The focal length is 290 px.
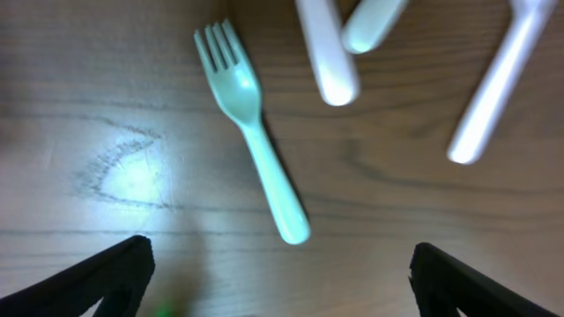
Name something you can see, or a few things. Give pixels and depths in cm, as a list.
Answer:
- mint fork (251,132): 17.8 cm

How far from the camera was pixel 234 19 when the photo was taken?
15.6cm

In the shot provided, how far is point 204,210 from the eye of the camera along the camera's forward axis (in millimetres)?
200

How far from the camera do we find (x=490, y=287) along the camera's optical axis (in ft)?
0.212

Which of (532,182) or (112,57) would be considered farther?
(532,182)

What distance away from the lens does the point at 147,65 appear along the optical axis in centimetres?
15.7

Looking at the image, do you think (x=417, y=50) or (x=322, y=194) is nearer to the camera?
(x=417, y=50)

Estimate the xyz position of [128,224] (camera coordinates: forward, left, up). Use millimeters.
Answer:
(193, 103, -45)

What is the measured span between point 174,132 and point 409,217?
7.67 inches

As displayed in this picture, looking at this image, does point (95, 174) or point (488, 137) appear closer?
point (95, 174)

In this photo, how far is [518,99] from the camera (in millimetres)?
210

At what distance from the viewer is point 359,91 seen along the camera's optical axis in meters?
0.185

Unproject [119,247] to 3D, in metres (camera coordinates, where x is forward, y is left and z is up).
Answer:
(0.085, 0.048, -0.027)

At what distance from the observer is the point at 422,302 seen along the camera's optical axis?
0.087 metres

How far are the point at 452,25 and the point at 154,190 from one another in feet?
0.717

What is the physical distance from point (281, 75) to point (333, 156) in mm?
67

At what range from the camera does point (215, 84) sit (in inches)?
6.39

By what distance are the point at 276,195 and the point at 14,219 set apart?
0.166 metres
